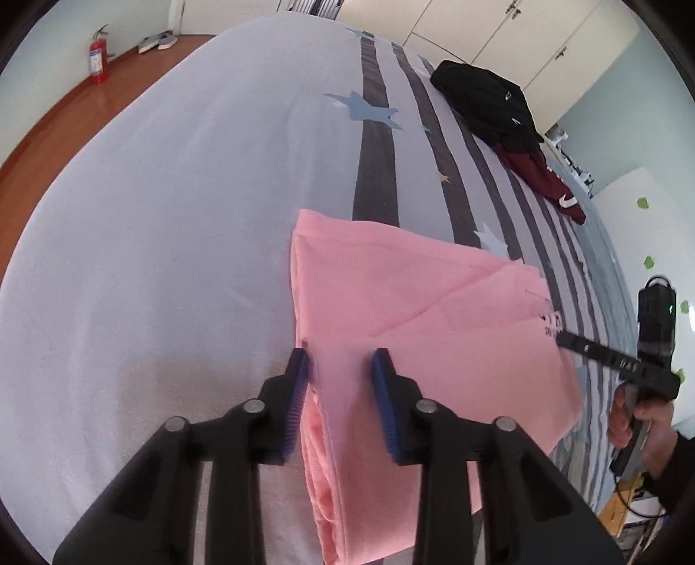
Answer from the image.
Where along the depth axis is the point at 255,135, counting from the camera? Measure in m.
=> 0.208m
how far away is the point at 372,475 from the camera in this shot
Measure in m.
=> 0.101m
Between the point at 303,496 and the point at 533,328, what's the distance? Measure in m.
=> 0.232m
Depth of the point at 303,496 from the viewer? Measure in m.
=> 0.114m
For this image, is the camera closer to the point at 273,304 or not, when compared with the point at 533,328?
=> Yes
the camera and the point at 412,449 less than 0.03m apart?
=> No
Find the distance between the point at 255,135 and the point at 412,449. Measure in m.
=> 0.253m
